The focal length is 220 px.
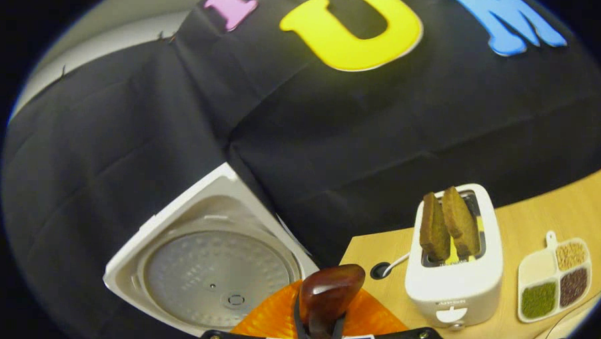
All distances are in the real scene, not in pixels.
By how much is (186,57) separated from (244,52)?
29.4cm

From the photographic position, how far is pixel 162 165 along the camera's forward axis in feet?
2.600

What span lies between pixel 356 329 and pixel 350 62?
55.1cm

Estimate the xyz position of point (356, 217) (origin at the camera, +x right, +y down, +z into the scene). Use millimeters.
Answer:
(173, 165, 630)

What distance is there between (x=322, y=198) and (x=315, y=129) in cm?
23.5

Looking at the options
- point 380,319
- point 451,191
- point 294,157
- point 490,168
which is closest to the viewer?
point 380,319

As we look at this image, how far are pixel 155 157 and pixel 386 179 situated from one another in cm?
91.3

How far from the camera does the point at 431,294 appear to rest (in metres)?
0.168

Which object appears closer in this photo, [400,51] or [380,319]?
[380,319]

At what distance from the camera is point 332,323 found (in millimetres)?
77

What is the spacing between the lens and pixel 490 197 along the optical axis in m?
0.398

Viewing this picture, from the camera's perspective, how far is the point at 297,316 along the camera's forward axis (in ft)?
0.269

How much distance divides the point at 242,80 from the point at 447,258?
28.22 inches

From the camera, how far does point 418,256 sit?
229 mm

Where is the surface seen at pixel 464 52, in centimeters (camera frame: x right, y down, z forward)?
(34.3, -30.7, 29.4)

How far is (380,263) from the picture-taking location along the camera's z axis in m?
0.444

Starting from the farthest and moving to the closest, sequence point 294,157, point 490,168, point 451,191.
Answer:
point 294,157 > point 490,168 > point 451,191

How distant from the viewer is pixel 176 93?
0.693 m

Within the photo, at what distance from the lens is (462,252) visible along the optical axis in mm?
184

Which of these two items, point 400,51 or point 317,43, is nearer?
point 400,51

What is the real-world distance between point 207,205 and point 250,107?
52.7 centimetres

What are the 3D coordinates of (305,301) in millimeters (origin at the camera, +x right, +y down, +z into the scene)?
(1, 66, 78)
